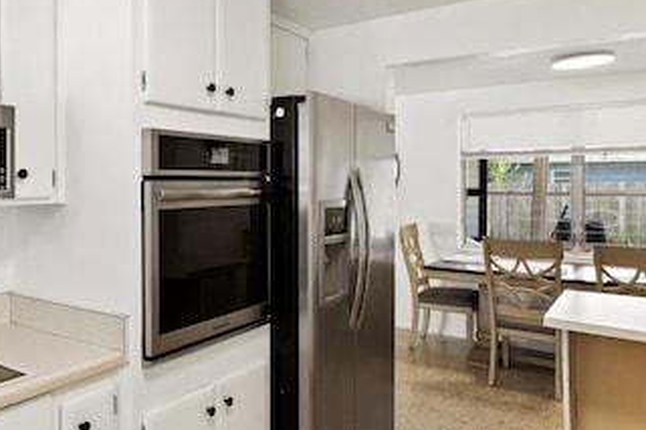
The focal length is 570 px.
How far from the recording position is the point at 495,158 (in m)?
5.58

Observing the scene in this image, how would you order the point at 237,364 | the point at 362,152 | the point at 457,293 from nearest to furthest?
the point at 237,364
the point at 362,152
the point at 457,293

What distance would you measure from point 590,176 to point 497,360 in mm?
1809

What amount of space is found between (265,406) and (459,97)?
157 inches

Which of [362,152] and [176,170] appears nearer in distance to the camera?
[176,170]

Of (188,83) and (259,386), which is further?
(259,386)

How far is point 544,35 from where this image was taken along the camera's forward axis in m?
2.89

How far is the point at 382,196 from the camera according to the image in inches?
117

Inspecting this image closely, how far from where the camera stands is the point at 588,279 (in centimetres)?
442

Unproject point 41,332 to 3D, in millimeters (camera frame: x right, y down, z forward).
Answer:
(-1050, 434, 1985)

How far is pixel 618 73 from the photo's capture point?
5024mm

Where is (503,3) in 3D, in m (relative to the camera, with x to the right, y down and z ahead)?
(0.87, -1.07, 2.94)

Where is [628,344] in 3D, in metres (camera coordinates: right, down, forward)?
(1.28, 0.54, 2.74)

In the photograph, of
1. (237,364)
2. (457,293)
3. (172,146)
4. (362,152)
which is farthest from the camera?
(457,293)

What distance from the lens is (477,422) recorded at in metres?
3.75

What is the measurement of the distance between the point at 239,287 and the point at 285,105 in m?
0.78

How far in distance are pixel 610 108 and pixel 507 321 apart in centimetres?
208

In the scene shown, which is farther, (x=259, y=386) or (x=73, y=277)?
(x=259, y=386)

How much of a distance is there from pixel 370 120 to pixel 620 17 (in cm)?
118

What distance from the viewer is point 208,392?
2088 millimetres

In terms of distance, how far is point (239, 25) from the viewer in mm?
2219

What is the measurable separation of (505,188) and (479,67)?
1.76 metres

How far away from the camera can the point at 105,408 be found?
1.75 m
